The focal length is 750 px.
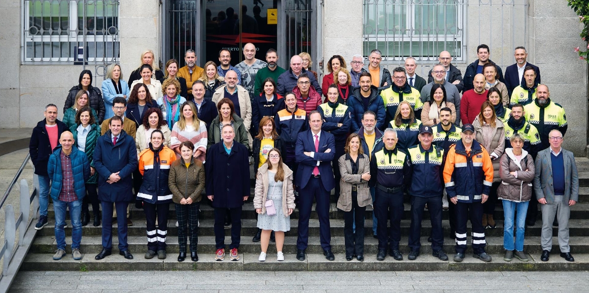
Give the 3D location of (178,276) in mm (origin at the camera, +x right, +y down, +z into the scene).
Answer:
(-1555, 1743, 10041)

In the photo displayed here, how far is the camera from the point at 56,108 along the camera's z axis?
35.6ft

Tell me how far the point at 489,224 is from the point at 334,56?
3.57 metres

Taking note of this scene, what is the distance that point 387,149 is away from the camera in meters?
10.3

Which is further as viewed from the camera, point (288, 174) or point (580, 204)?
point (580, 204)

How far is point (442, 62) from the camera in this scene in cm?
1227

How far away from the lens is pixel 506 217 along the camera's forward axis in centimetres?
1051

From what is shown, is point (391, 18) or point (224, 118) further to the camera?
point (391, 18)

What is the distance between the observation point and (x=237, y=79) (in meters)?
11.6

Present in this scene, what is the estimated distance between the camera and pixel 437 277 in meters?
10.1

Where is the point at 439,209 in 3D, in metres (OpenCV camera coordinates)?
(2.02, 0.88, 10.38)

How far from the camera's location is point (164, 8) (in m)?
14.7

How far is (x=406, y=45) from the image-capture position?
1475cm

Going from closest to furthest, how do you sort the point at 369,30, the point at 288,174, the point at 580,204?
the point at 288,174, the point at 580,204, the point at 369,30

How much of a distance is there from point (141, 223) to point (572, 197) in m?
6.24

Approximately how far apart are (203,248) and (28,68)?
21.9 feet

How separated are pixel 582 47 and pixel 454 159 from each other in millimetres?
5473

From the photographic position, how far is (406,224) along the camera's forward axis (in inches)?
443

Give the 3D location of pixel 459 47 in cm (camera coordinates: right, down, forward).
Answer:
(327, -197, 1481)

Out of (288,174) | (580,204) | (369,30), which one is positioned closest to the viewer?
(288,174)

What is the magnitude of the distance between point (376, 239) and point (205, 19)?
652 cm

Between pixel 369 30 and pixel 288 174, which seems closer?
pixel 288 174

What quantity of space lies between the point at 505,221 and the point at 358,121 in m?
2.61
